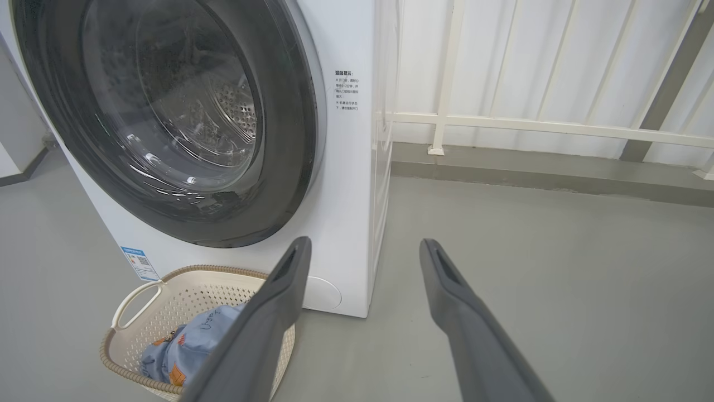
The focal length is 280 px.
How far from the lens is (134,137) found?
45.7 cm

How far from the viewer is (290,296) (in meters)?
0.080

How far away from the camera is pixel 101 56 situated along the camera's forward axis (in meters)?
0.391

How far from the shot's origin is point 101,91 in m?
0.415

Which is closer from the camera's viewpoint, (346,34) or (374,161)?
(346,34)

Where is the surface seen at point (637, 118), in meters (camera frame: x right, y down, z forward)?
(1.030, -0.298, 0.964)

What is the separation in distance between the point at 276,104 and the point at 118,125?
31.3 cm

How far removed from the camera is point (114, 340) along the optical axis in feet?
1.384

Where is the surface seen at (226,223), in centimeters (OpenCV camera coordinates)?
(-20.5, 3.7, 44.2)

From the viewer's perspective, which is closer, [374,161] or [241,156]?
[374,161]

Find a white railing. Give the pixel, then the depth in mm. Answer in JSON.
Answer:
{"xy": [530, 123], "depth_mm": 1024}

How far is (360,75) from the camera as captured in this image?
0.330m

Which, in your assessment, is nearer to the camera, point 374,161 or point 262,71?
point 262,71

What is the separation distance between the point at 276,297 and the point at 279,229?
35.5cm

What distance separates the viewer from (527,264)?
71.5cm

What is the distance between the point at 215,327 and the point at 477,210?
0.817m

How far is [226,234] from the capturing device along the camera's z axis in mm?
454

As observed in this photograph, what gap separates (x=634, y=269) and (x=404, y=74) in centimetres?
92.6
